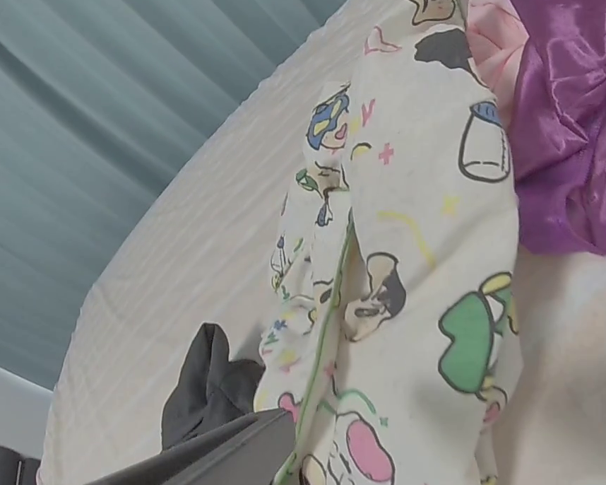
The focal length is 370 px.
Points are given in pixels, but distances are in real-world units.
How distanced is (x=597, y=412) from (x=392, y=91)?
0.160 meters

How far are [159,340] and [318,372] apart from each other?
43.4 cm

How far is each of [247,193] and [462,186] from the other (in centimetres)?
45.7

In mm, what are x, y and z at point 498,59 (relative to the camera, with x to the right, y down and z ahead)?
(113, -115, 187)

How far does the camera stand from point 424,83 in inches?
5.31

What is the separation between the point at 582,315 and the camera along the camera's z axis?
0.418ft

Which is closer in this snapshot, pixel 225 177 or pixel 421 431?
pixel 421 431

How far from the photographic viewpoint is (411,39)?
162 millimetres

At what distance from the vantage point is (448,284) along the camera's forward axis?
4.66 inches

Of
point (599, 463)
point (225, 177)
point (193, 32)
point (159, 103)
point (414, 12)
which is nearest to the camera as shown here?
point (599, 463)

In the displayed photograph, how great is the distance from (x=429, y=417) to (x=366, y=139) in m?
0.111

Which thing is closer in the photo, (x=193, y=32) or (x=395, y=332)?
(x=395, y=332)

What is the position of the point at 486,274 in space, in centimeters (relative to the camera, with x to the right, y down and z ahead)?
(6.0, 1.1, 11.1)

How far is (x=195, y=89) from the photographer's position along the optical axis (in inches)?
53.03

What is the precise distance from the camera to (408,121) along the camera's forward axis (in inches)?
5.29

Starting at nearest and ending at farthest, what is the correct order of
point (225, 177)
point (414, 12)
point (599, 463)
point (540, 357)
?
point (599, 463) → point (540, 357) → point (414, 12) → point (225, 177)

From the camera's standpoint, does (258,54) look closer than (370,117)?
No

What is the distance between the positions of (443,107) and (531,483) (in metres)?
0.158

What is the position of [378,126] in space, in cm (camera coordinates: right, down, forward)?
(2.9, -4.7, 14.5)

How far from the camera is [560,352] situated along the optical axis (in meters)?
0.129

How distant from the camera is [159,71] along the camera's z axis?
1.297 meters

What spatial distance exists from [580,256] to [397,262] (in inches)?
3.76

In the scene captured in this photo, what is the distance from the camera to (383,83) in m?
0.150
